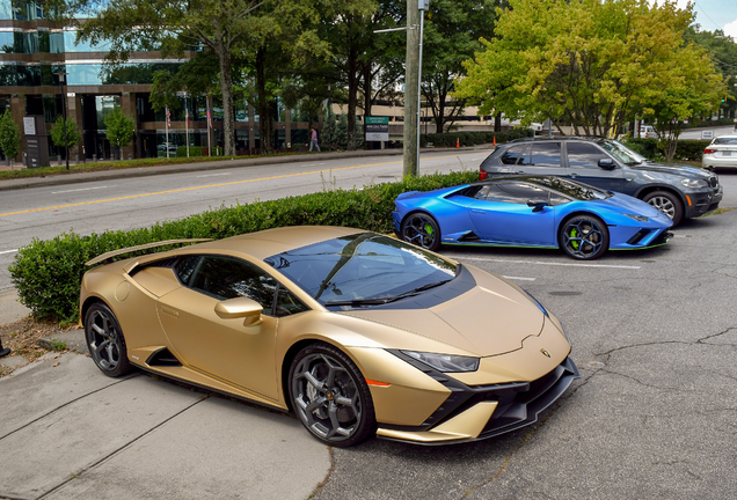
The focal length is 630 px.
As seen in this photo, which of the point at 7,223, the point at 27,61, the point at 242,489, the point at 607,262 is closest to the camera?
the point at 242,489

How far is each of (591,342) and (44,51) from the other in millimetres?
57391

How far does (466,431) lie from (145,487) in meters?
1.84

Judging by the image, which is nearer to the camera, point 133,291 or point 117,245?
point 133,291

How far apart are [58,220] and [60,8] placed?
54.5 feet

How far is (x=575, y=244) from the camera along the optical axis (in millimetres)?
9242

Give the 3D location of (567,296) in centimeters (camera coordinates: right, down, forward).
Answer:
(227, 54, 724)

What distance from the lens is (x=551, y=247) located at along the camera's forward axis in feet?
30.9

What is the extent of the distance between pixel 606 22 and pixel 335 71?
26649 millimetres

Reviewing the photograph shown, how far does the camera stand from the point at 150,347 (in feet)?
16.2

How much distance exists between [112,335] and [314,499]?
2.69 m

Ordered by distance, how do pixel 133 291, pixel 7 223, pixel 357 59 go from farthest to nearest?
pixel 357 59 > pixel 7 223 > pixel 133 291

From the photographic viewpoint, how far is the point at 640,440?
3.85 metres

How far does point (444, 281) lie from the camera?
4.74m

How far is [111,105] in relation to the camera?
5341cm

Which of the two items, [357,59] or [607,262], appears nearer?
[607,262]

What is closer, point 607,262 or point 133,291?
point 133,291

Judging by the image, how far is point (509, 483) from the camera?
3.45 meters

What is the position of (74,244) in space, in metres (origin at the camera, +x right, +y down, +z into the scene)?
(-3.09, -0.05, 6.66)

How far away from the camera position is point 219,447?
4020 millimetres

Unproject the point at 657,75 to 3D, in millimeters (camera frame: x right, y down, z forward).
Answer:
(8411, -5074, 18438)

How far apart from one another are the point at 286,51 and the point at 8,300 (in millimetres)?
28830

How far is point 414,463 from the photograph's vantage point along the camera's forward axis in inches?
146
